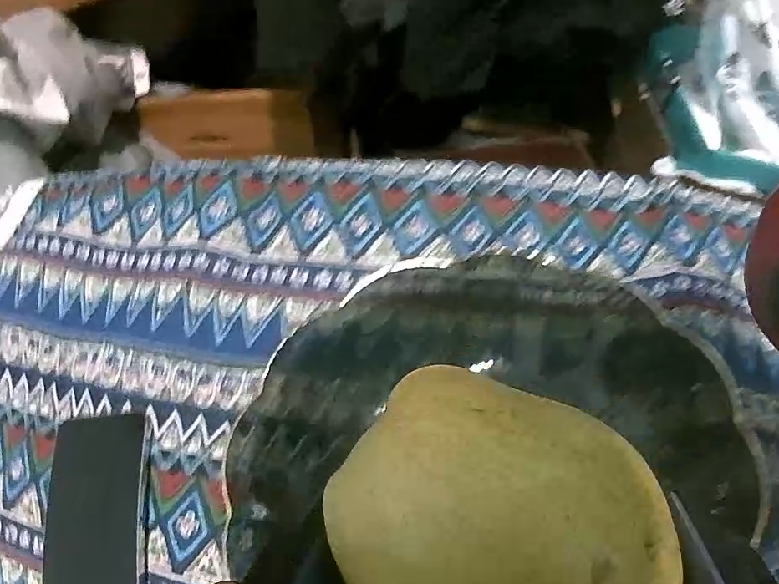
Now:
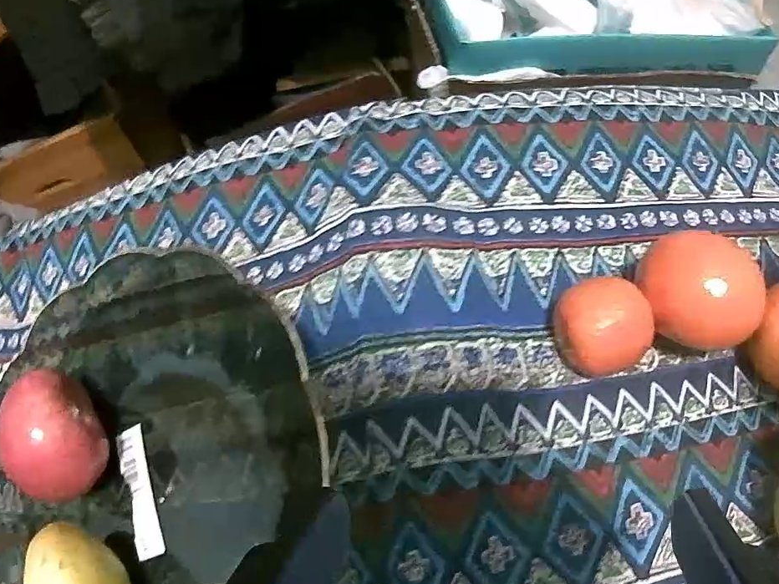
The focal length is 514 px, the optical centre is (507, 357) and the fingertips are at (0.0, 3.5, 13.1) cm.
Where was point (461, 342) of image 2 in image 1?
[756, 394]
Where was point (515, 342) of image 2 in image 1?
out of view
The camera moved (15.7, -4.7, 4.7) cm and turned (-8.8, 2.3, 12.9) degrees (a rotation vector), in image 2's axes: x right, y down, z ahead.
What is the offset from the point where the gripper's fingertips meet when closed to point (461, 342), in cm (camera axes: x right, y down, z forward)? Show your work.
In image 1: (756, 394)
Lens distortion: too large to triangulate
Depth by eye ≈ 24.1 cm
Right of the camera = (x - centre x) * depth / focal length = (461 - 507) * 24.1 / 514 = -2.2 cm
Down from the camera = (y - centre y) * depth / focal length = (342 - 357) * 24.1 / 514 = -0.7 cm
From the fingertips = (right, down, depth) - fingertips = (-2.2, -0.7, 24.1) - (0.0, 3.5, 13.1) = (-2.2, -4.2, 11.0) cm
If I closed now, would that point be between the fingertips? no
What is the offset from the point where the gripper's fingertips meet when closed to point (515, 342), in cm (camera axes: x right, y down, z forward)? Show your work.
In image 1: out of view, so can't triangulate
Depth by eye ≈ 25.0 cm
Right of the camera = (x - centre x) * depth / focal length = (515 - 507) * 25.0 / 514 = 0.4 cm
Down from the camera = (y - centre y) * depth / focal length = (342 - 357) * 25.0 / 514 = -0.7 cm
From the fingertips = (right, down, depth) - fingertips = (0.4, -0.7, 25.0) - (0.0, 3.5, 13.1) = (0.4, -4.2, 11.9) cm
If I closed now, would that point be between the fingertips? no
